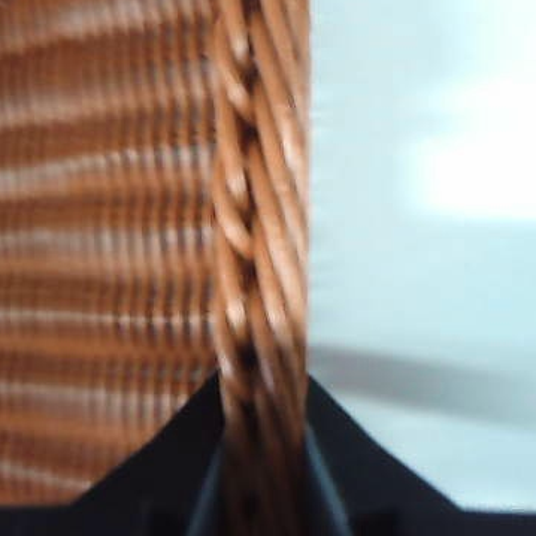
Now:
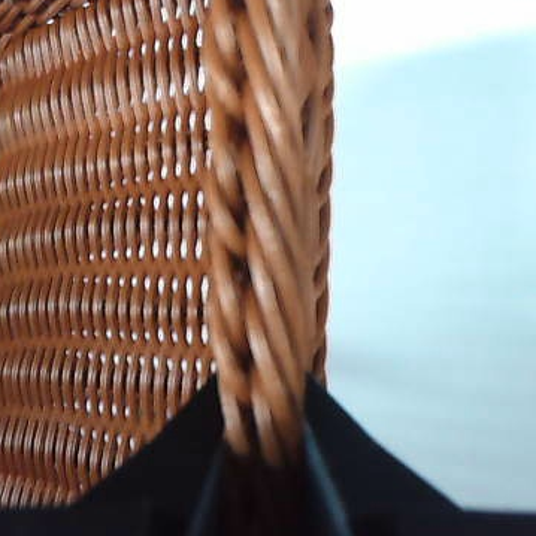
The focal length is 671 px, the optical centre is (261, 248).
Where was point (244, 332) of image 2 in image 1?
moved
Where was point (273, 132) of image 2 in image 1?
moved
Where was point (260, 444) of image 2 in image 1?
moved
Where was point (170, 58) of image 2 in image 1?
moved
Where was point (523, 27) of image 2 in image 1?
out of view
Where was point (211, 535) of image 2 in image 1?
on the gripper
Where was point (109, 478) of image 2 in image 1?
on the gripper
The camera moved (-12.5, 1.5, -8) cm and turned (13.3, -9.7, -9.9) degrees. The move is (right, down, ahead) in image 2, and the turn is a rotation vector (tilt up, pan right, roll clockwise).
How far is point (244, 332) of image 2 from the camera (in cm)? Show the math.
Same point in image 1: it moved, so can't triangulate
Estimated depth ≈ 10.1 cm
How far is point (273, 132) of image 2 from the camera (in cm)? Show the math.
Same point in image 1: it moved, so can't triangulate
Estimated depth ≈ 10.1 cm
